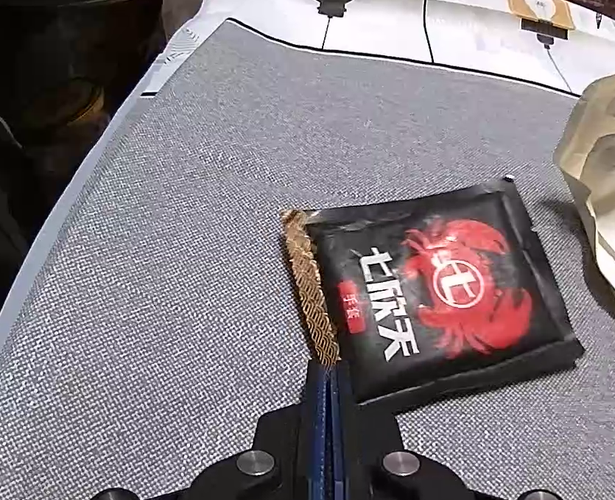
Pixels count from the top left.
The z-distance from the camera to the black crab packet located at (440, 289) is 14 centimeters.
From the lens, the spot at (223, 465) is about 8 centimeters away.
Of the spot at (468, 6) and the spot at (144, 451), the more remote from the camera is the spot at (468, 6).
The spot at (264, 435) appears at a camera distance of 9 centimeters.
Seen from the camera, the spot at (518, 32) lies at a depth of 29 centimeters.
